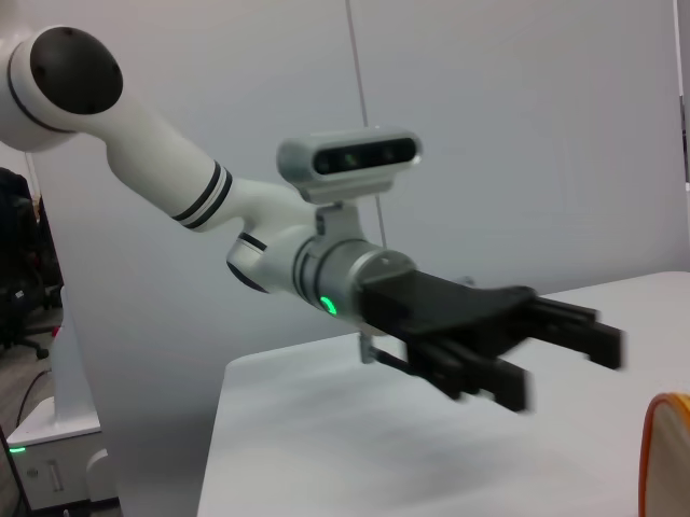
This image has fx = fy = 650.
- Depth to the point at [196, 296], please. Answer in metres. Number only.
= 0.803
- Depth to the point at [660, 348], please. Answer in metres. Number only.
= 0.641
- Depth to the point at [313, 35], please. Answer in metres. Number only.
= 0.787
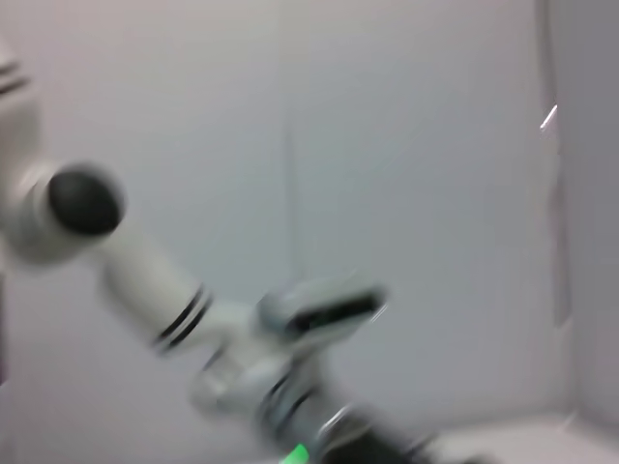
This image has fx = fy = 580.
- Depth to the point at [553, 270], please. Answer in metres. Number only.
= 0.734
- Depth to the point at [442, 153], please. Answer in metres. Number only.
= 0.717
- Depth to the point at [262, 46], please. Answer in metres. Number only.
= 0.688
